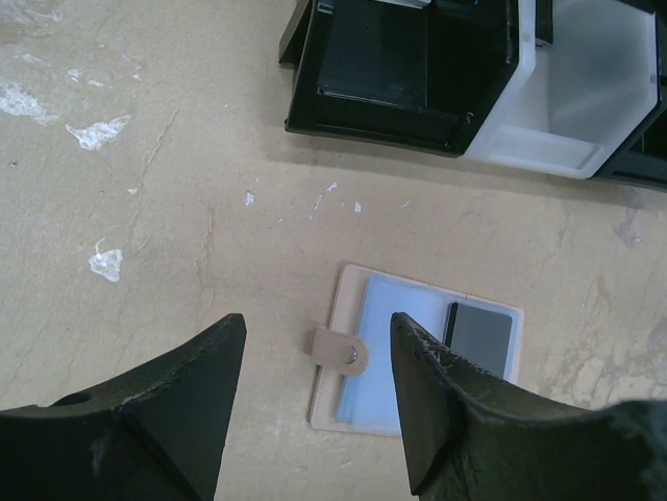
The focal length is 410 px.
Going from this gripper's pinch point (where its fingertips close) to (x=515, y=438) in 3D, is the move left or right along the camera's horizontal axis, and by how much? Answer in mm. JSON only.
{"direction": "right", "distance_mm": 29}

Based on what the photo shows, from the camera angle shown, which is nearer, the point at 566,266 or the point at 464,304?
the point at 464,304

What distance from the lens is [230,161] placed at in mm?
241

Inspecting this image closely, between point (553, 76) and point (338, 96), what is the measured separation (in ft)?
0.73

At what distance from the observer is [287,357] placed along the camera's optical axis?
24.9 centimetres

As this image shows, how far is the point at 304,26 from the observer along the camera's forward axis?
211 millimetres

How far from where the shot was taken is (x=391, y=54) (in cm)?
28.4

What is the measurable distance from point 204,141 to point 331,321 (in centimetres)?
13.3

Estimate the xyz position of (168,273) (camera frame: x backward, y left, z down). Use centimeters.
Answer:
(-22.6, 9.5, 1.1)

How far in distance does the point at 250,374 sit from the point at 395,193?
0.15 meters

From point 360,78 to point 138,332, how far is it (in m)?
0.21

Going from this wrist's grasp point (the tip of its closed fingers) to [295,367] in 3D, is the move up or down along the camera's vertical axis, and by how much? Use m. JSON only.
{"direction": "down", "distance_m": 0.045}

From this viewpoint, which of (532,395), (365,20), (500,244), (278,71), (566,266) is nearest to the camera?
(532,395)

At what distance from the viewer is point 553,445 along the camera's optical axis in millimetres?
46

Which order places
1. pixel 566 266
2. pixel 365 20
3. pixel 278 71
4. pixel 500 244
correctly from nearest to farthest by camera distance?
pixel 278 71 → pixel 365 20 → pixel 500 244 → pixel 566 266

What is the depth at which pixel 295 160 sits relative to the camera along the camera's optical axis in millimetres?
256

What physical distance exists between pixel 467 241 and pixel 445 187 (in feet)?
0.14

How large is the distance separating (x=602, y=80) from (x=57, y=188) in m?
0.36

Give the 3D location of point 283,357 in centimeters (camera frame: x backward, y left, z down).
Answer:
(-24.8, 3.4, 6.3)

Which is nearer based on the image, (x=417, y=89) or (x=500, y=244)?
(x=417, y=89)

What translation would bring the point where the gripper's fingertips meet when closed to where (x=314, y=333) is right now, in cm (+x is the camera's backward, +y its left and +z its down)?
(-10.8, 0.7, 2.5)

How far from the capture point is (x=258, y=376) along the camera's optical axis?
242 mm

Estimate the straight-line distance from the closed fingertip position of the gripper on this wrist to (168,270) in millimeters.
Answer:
118

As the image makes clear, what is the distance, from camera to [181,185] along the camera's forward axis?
0.23 meters

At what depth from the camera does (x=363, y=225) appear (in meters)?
0.27

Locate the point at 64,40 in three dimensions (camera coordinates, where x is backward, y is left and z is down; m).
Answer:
(-0.212, 0.145, -0.113)
